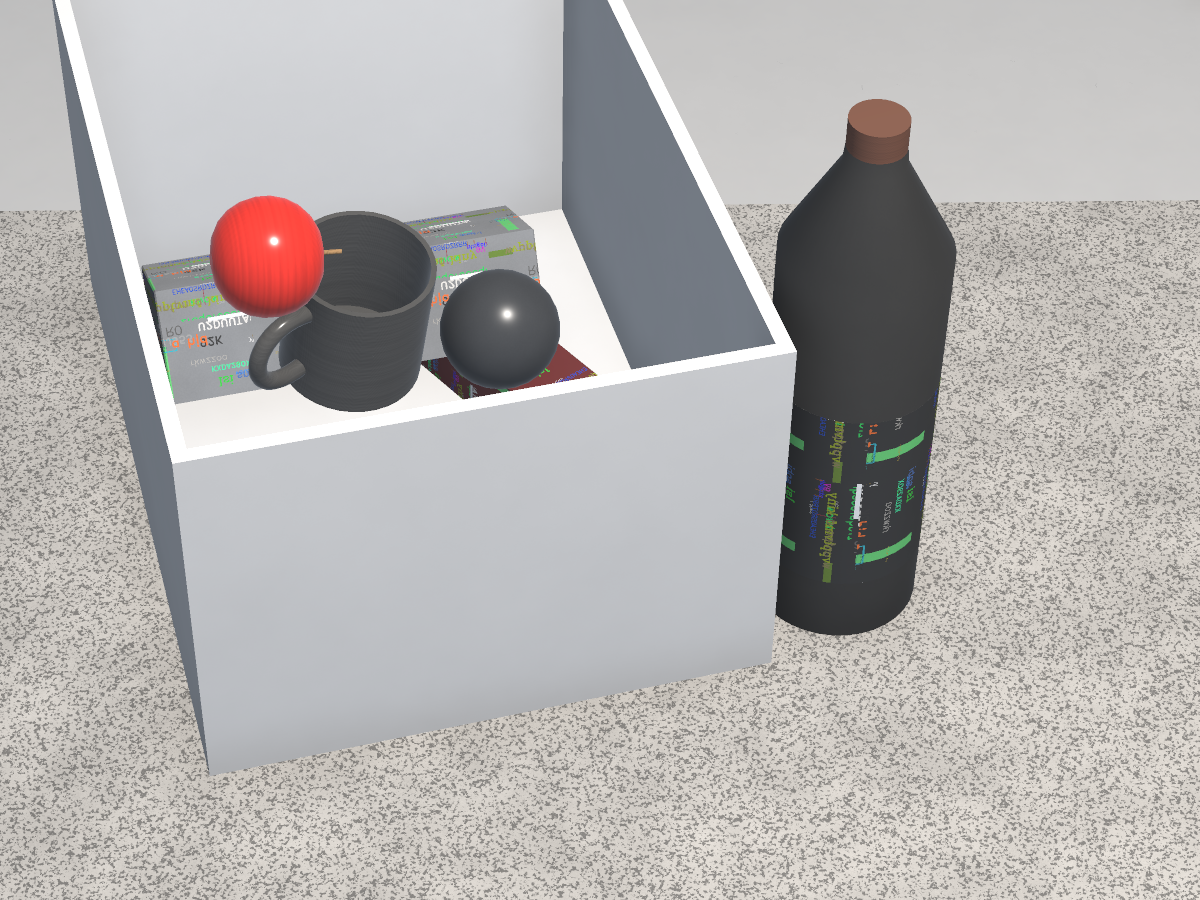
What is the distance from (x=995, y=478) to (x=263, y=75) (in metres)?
0.479

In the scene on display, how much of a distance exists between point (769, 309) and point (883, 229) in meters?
0.069

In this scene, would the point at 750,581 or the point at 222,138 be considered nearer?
the point at 750,581

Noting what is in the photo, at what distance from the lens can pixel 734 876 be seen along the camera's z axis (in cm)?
143.2

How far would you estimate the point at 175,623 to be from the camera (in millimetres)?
1526

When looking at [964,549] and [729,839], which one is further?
[964,549]

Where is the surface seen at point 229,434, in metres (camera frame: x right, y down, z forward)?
(-0.211, -0.009, 1.650)

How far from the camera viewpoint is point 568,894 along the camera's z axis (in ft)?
4.667

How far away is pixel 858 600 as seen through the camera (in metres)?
1.532

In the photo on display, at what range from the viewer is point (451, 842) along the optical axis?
144.5 centimetres

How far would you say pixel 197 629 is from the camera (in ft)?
4.586

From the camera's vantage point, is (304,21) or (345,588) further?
(304,21)

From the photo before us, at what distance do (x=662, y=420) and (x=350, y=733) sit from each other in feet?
0.791

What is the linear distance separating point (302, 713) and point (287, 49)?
41.8cm

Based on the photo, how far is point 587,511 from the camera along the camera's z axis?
55.79 inches

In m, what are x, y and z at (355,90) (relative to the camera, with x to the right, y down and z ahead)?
(-0.143, -0.210, 1.697)

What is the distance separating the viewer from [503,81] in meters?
1.723

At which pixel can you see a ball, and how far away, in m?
[500,329], 1.576 m
